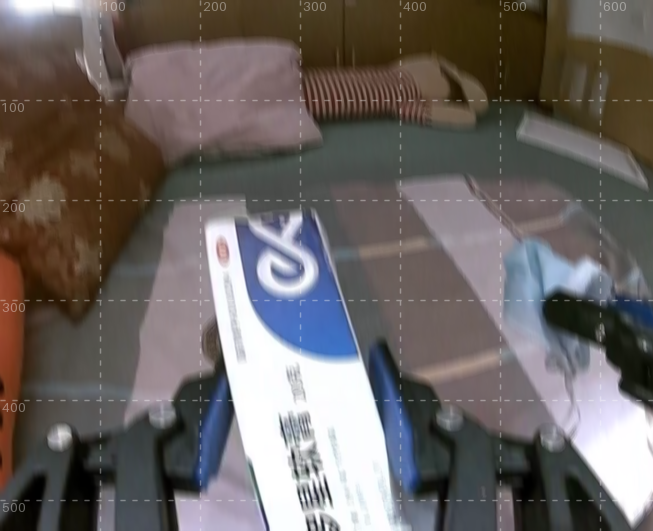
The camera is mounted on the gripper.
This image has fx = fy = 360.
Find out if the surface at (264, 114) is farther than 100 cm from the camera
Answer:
no
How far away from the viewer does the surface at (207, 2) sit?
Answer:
97.8 cm
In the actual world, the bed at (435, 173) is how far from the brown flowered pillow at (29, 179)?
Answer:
72.1 cm
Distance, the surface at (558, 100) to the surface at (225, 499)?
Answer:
192.8 cm
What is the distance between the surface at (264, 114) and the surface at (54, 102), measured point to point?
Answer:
49.4 cm
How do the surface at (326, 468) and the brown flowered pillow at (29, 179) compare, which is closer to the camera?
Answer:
the surface at (326, 468)
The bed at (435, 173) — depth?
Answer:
70.3 cm
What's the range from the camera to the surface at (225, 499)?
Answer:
22.6 cm
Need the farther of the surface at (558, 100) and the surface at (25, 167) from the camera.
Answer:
the surface at (558, 100)
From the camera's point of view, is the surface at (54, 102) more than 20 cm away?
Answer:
yes
